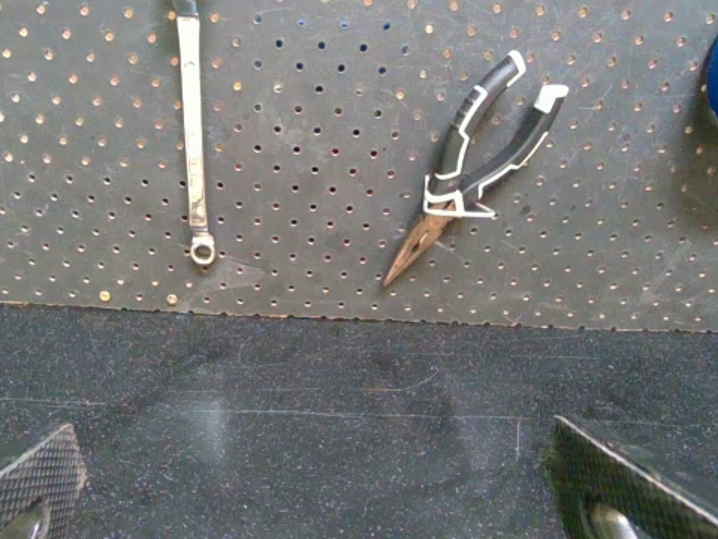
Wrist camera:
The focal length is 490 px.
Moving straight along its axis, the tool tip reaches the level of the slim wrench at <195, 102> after 24.2 cm.
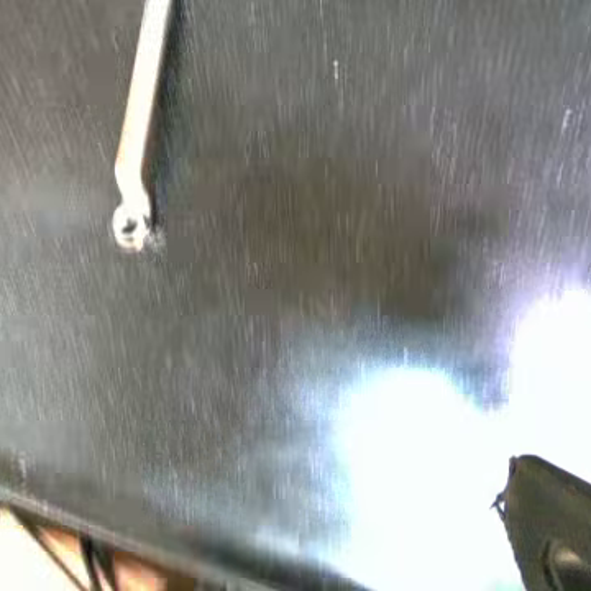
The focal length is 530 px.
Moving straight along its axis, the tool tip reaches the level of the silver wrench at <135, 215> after 18.2 cm.
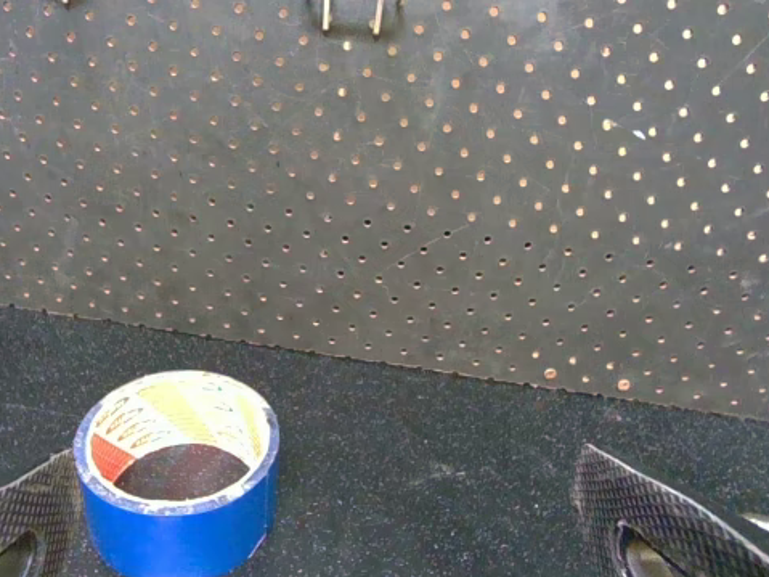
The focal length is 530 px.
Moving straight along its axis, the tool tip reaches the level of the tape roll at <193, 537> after 6.8 cm.
